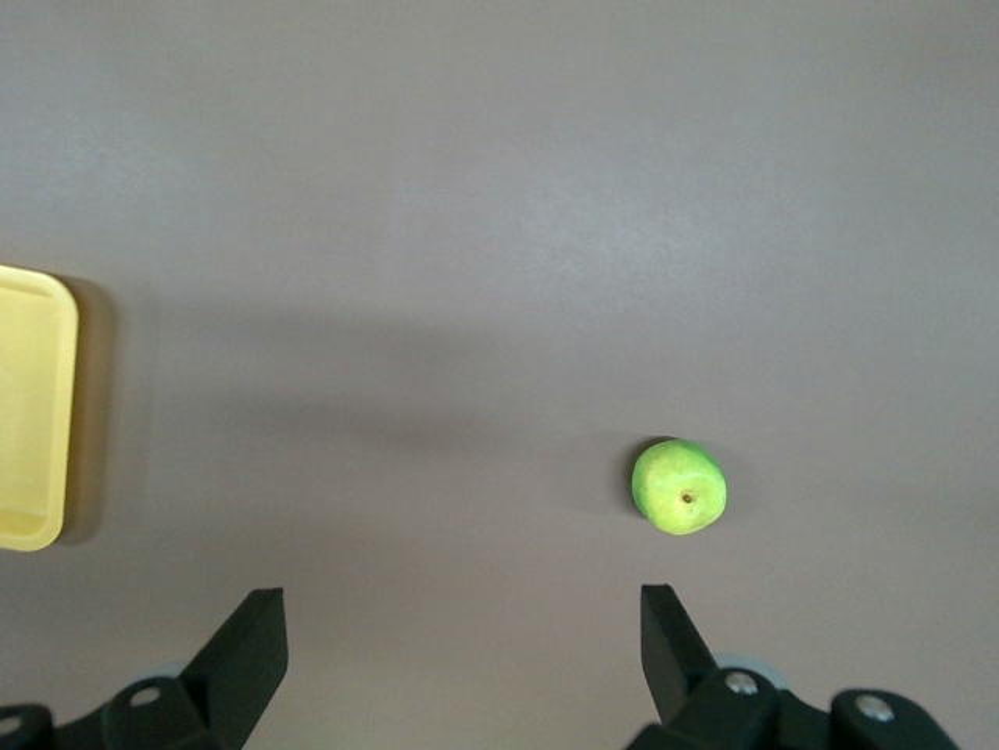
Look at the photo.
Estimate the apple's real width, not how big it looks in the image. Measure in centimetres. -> about 8.4 centimetres
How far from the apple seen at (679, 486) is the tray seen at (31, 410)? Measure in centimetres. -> about 60.1 centimetres
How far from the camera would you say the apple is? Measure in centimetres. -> about 51.2 centimetres
